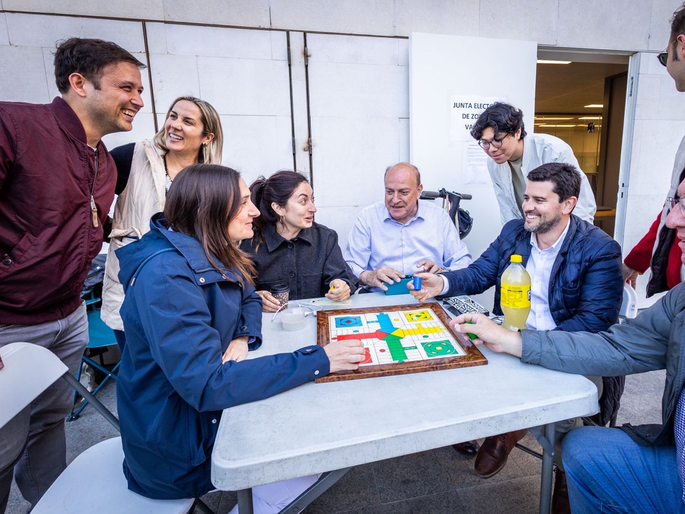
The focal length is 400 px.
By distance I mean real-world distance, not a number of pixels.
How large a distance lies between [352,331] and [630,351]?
35.7 inches

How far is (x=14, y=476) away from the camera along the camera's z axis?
5.54 feet

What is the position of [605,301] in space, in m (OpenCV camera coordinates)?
(1.08, 0.18, 1.65)

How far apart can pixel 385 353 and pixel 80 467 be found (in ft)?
3.53

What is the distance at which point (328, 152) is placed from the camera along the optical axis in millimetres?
3449

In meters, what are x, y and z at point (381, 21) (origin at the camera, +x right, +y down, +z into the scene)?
(0.33, -1.98, 3.36)

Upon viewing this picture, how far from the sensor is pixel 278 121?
3.32 metres

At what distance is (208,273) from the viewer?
119 cm

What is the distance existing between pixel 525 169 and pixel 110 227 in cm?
251

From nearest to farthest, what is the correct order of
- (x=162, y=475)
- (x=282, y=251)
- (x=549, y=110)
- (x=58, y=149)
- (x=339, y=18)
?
1. (x=162, y=475)
2. (x=58, y=149)
3. (x=282, y=251)
4. (x=339, y=18)
5. (x=549, y=110)

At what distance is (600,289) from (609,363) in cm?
50

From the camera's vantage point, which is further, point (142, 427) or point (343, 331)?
point (343, 331)

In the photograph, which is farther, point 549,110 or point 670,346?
point 549,110

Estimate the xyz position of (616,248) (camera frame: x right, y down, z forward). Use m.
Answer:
(1.15, -0.04, 1.67)

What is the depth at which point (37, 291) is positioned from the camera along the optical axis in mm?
1440

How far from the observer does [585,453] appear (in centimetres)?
125

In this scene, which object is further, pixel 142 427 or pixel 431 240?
pixel 431 240

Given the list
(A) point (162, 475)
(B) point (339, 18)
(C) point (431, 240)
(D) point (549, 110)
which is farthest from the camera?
(D) point (549, 110)

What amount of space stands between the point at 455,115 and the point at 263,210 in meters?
2.11

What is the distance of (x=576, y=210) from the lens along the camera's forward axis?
8.01 ft

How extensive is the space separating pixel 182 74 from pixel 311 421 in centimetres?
303

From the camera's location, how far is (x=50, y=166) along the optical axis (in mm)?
1432

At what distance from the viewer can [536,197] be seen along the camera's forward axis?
72.9 inches
